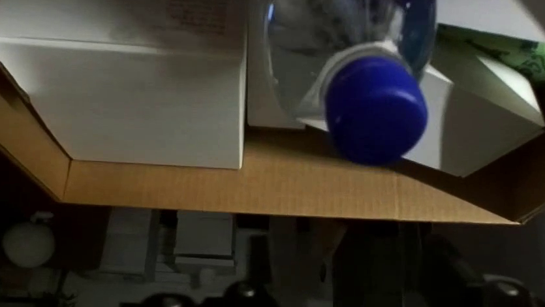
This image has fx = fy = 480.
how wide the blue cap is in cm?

2.9

